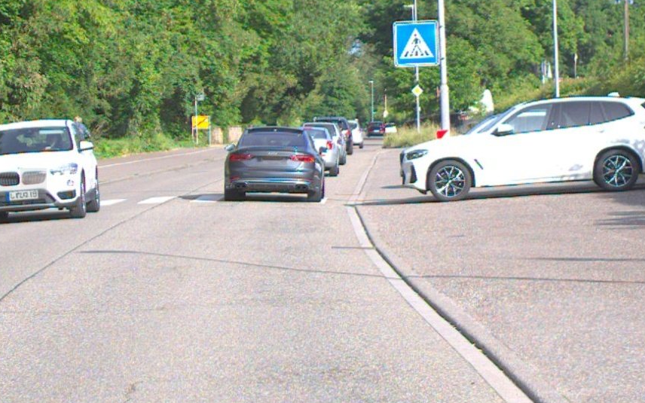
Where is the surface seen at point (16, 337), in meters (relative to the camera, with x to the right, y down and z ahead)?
(-2.06, 0.91, 17.33)

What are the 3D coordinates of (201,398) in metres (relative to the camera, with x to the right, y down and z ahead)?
(-0.63, 1.01, 13.37)

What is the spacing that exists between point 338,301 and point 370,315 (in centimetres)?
163

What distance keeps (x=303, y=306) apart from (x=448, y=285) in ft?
9.05

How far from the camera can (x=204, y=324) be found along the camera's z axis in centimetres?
1786

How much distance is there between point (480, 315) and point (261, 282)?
489cm

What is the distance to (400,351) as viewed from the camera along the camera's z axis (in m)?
15.8

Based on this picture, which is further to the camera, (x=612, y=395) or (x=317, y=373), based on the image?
(x=317, y=373)

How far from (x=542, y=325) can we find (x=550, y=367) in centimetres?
279

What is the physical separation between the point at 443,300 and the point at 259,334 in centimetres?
369

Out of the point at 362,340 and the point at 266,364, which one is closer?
the point at 266,364

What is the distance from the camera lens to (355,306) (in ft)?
64.7

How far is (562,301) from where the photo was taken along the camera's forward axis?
63.1ft

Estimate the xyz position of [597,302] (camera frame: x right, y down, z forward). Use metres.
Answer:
(2.01, 0.73, 19.00)

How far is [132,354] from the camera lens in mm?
15848

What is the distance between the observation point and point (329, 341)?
16.5 metres

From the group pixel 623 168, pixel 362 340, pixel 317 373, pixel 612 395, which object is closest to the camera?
pixel 612 395

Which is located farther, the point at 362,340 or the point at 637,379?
the point at 362,340

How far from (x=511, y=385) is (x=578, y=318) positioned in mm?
3951

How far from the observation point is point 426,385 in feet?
45.3

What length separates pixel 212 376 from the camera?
1436 centimetres

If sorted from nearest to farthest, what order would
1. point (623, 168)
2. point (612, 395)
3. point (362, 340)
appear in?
point (612, 395)
point (362, 340)
point (623, 168)

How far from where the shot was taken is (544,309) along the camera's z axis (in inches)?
731
